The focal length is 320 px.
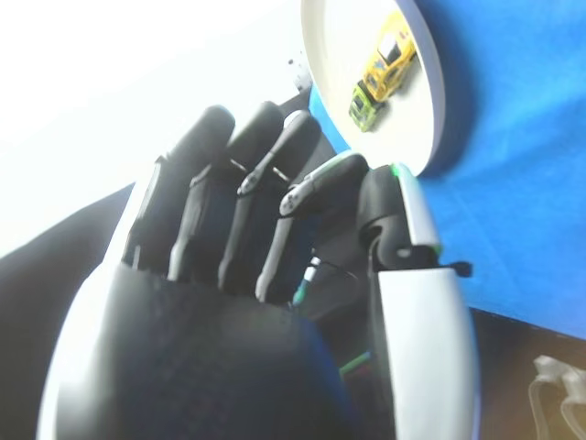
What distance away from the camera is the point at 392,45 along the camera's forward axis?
0.214 metres

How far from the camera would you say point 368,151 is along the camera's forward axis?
0.332 meters

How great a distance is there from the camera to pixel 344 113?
1.121 feet

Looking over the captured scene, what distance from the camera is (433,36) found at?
0.643 feet

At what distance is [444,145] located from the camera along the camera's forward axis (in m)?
0.243

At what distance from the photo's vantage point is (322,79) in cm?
32.4

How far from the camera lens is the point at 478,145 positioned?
21.4cm

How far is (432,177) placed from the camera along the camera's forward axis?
0.279 metres

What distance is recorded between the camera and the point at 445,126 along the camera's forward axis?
0.757ft
